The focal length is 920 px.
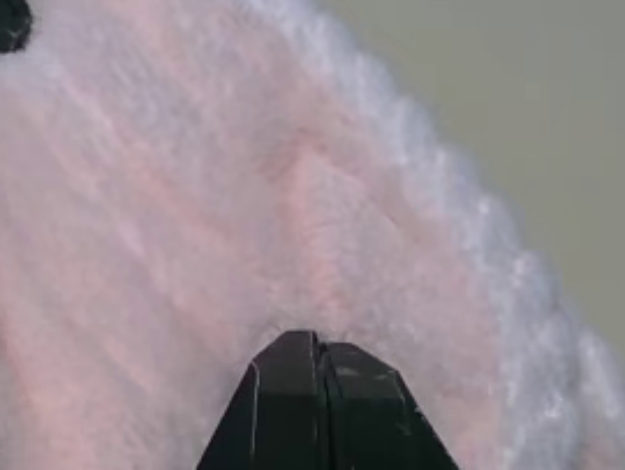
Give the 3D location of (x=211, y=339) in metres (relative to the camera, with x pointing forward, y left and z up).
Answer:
(0.127, 0.014, -0.015)

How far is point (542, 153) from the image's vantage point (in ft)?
0.686

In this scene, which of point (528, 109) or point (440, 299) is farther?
point (528, 109)

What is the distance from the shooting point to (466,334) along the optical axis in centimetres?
13.0

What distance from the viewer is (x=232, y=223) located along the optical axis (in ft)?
0.457

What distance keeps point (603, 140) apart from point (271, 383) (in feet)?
0.436

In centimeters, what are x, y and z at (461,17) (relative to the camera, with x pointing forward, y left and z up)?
(24.0, -3.7, 5.5)

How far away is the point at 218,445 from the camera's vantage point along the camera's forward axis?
0.098m

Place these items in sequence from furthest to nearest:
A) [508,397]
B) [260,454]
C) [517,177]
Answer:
[517,177], [508,397], [260,454]

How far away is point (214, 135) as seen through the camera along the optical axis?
0.148 metres

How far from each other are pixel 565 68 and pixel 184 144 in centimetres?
11.9

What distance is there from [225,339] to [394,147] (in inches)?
1.62

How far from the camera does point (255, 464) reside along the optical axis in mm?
93

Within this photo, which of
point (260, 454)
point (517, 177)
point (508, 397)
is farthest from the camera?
point (517, 177)

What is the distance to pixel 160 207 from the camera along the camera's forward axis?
139 mm

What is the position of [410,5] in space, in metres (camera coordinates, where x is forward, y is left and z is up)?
(0.241, -0.024, 0.058)

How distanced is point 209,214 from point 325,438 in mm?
53

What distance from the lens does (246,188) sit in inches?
5.66

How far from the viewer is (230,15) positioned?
0.161 meters

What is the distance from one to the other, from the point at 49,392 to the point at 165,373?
0.051ft

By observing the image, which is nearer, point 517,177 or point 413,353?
point 413,353

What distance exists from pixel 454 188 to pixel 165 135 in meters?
0.046

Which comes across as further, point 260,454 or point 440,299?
point 440,299
